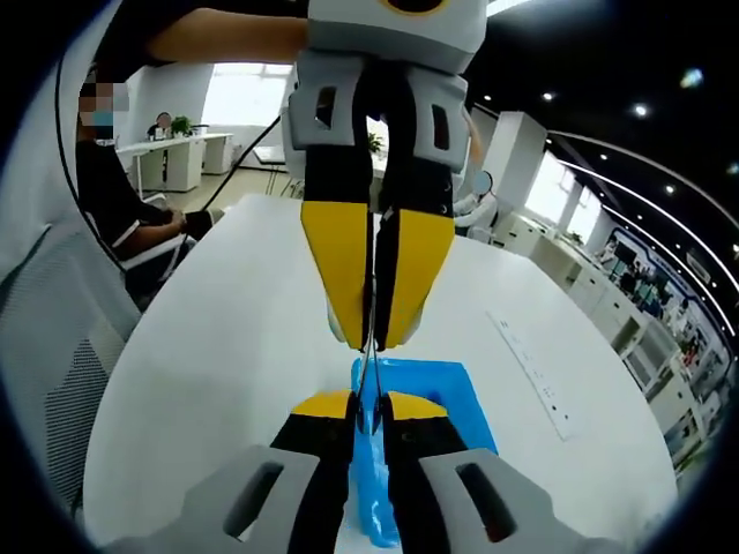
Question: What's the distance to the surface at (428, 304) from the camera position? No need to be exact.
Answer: about 419 millimeters

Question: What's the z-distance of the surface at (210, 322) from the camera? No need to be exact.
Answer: about 247 millimeters

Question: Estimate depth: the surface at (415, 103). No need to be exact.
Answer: about 81 millimeters

